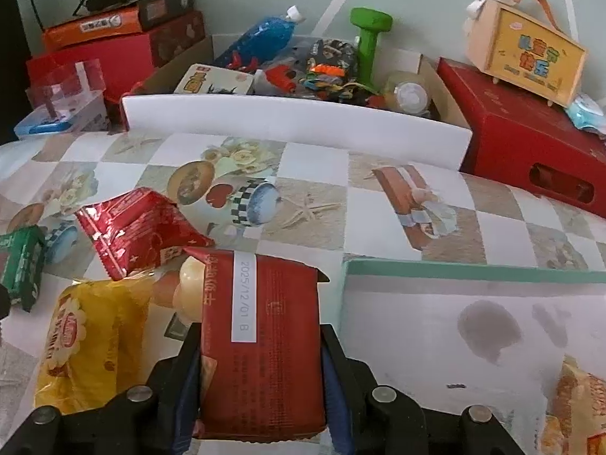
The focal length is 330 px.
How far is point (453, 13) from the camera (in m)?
0.396
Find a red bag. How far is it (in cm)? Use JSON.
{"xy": [137, 228], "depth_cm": 19.0}
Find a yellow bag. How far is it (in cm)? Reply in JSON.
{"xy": [92, 349], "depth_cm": 14.5}
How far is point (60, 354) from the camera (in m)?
0.136
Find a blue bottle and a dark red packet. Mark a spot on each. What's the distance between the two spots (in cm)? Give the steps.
Blue bottle: at (262, 43), depth ≈ 47.9 cm
Dark red packet: at (262, 383), depth ≈ 9.5 cm
Offset across the image ≈ 38.2 cm
Depth offset = 47.9 - 9.5 = 38.4 cm
Straight-line distance = √(offset across the image² + depth offset²) = √(38.2² + 38.4²) = 54.2 cm
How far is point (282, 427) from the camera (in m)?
0.086
